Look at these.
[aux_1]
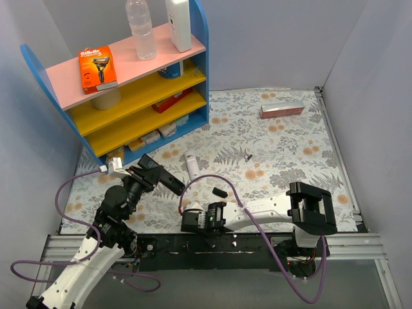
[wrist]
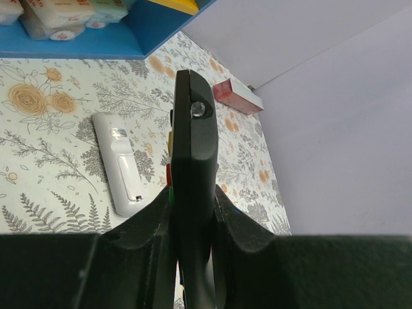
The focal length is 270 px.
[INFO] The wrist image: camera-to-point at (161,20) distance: 45.3 cm
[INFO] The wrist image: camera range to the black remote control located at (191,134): 7.6 cm
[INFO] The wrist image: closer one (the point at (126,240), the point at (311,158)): The point at (126,240)
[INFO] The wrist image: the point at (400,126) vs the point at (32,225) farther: The point at (400,126)
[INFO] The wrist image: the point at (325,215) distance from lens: 79.7 cm
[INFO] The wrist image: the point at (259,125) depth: 91.8 cm
